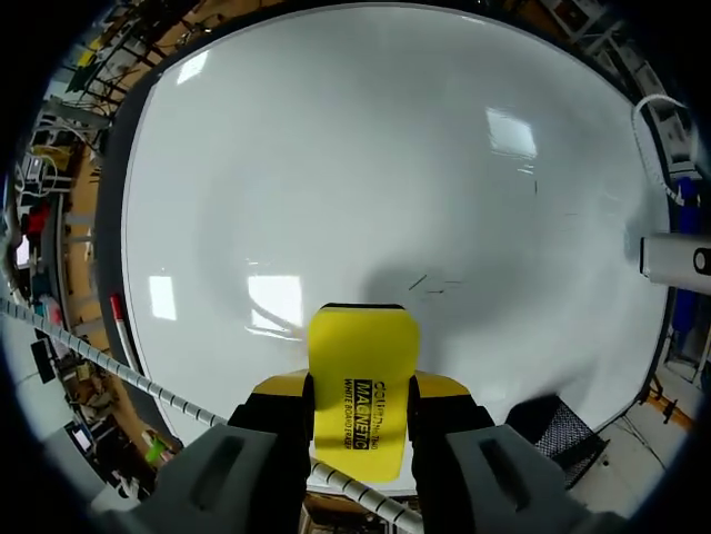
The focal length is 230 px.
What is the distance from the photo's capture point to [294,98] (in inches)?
5.89

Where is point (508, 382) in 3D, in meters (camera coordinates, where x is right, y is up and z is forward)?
(0.132, -0.098, 0.163)

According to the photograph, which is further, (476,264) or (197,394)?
(197,394)

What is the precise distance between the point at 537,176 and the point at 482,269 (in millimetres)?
98

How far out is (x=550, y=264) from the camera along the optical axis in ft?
0.489

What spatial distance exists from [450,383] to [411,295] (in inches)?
3.20

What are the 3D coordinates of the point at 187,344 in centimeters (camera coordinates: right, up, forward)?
(-17.7, -7.3, 18.2)

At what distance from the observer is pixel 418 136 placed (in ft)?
0.483

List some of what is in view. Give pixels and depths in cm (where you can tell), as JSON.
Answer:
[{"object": "eraser", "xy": [363, 384], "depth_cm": 9.1}, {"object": "basket", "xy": [561, 427]}]

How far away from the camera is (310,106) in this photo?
150mm

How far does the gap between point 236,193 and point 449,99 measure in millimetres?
188

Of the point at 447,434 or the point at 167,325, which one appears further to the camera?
the point at 167,325

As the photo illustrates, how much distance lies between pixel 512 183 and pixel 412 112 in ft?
0.309

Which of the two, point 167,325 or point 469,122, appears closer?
point 469,122

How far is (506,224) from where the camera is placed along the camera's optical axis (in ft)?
0.490

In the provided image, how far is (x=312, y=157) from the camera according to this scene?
0.155 metres

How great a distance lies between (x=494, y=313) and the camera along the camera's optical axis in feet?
0.516

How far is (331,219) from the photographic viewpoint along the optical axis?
0.159 metres
